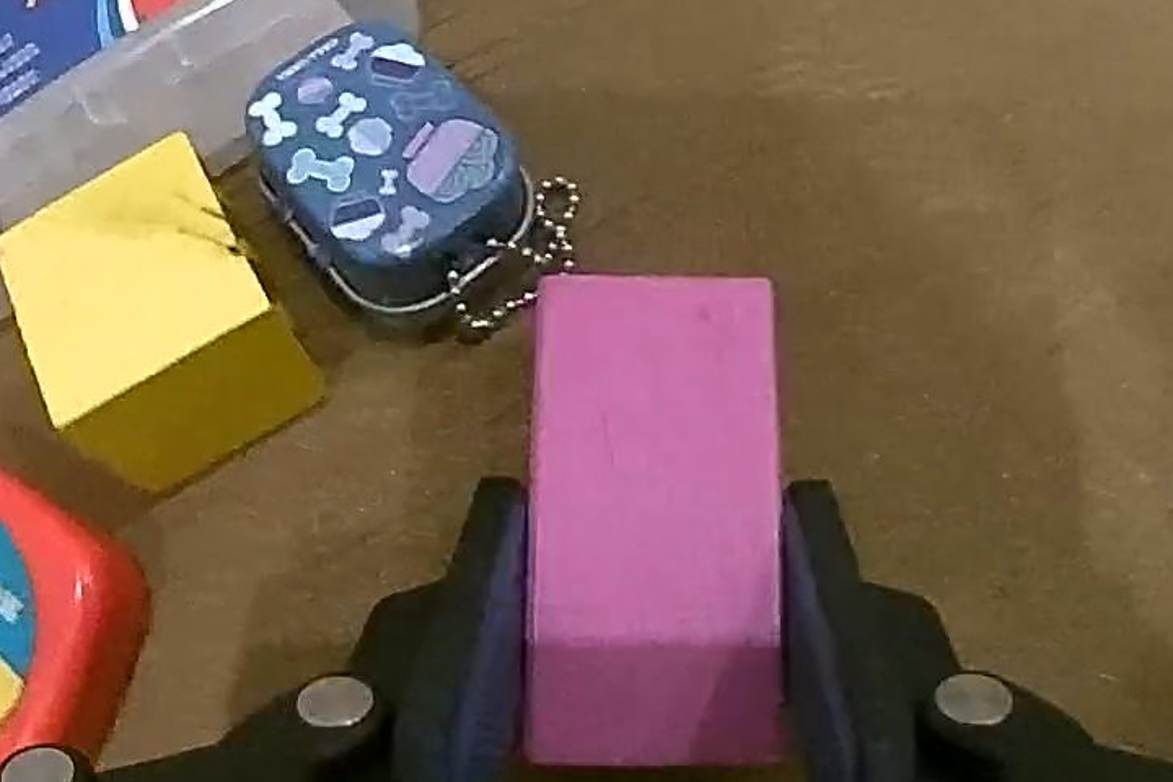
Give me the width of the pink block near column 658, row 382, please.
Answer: The span of the pink block near column 658, row 382 from edge to edge is 27 mm.
